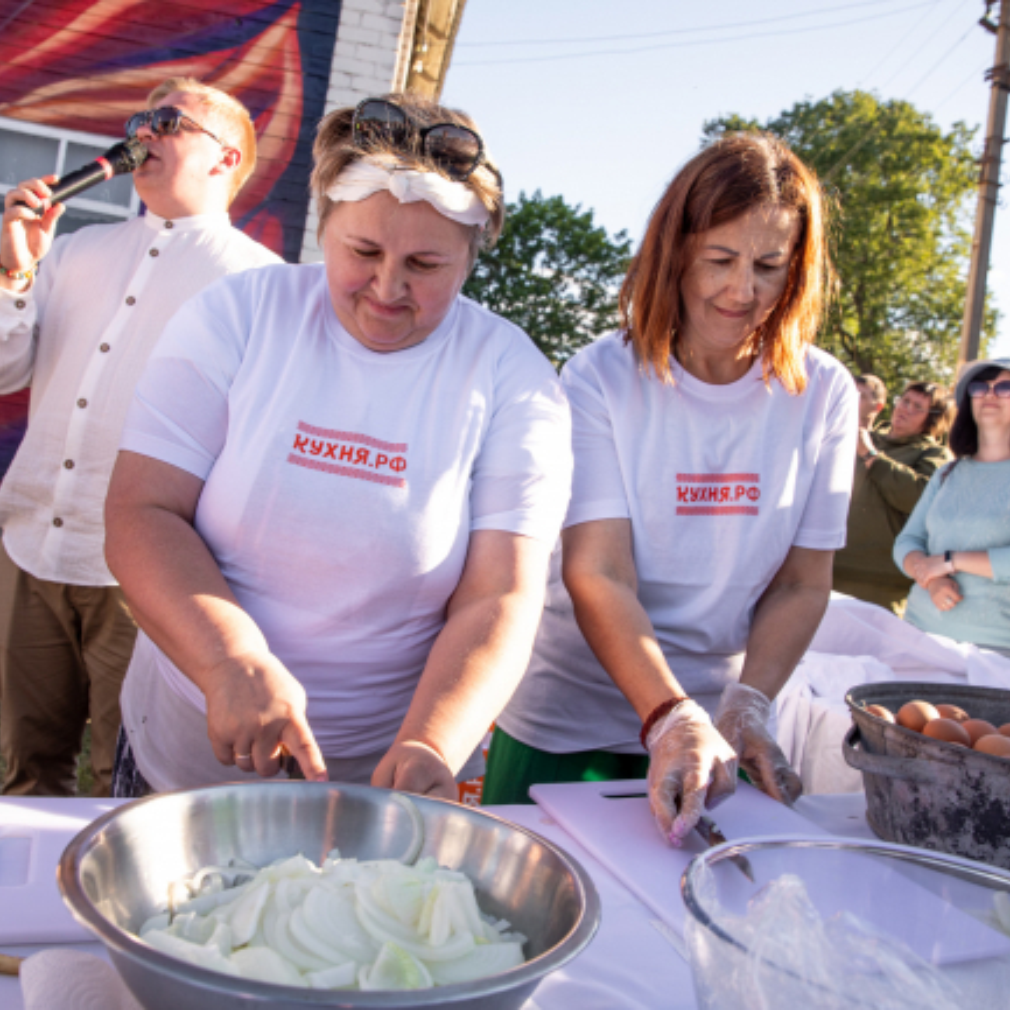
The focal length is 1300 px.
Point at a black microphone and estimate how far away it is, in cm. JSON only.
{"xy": [99, 171], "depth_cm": 215.7}
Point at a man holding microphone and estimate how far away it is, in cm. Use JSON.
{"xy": [80, 414], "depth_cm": 218.6}
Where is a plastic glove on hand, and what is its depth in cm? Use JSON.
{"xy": [686, 770], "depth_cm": 132.6}
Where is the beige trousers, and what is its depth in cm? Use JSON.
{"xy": [57, 677], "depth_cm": 228.6}
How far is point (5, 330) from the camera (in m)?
2.171
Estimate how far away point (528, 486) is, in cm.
144.3
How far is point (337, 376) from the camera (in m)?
1.435
